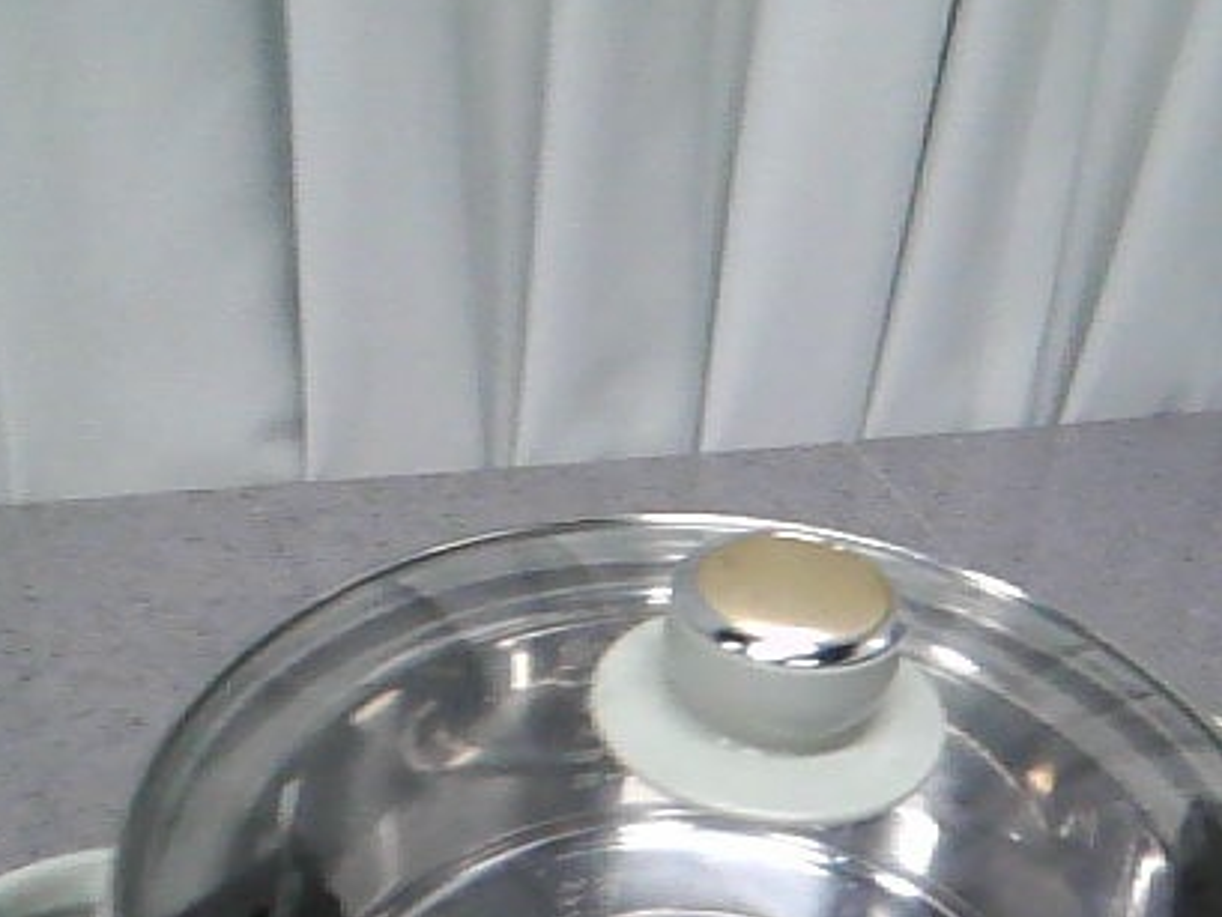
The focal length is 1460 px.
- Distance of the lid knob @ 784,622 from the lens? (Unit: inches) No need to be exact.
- 10 inches
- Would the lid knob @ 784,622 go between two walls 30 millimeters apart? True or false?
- false
